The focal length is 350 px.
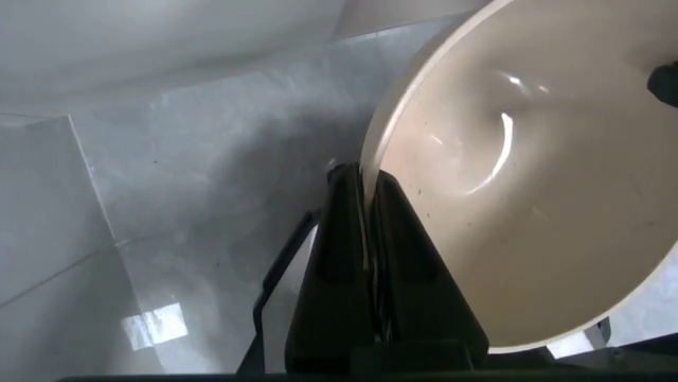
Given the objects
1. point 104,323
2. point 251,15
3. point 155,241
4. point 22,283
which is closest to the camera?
point 251,15

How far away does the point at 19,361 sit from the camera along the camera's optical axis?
39.9 centimetres

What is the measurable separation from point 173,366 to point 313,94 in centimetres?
59.9

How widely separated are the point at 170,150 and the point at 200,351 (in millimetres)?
401

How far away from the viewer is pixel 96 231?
591mm

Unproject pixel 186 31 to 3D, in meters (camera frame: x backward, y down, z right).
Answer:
(-0.298, -0.143, -0.129)

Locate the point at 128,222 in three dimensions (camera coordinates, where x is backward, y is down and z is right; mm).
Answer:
(-632, 47, -380)

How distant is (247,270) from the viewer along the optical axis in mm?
676

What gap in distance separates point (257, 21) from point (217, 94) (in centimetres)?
32.3

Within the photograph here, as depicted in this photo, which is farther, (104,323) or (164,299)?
(164,299)

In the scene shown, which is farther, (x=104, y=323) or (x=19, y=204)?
(x=104, y=323)

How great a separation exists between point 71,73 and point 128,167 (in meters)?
0.33

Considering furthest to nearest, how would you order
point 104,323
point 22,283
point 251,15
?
point 104,323 > point 22,283 > point 251,15

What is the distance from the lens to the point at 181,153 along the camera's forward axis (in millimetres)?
623

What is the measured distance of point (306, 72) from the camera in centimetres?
62.9

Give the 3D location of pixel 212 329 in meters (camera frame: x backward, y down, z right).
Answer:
(-0.687, 0.264, -0.246)

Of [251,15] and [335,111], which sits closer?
[251,15]

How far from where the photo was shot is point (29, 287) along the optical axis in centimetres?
43.4

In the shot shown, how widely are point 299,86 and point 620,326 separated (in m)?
0.92

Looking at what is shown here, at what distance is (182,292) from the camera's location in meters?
0.67

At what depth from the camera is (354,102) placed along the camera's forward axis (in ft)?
2.13

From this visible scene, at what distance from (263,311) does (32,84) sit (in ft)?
1.15

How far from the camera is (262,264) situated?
67.9cm
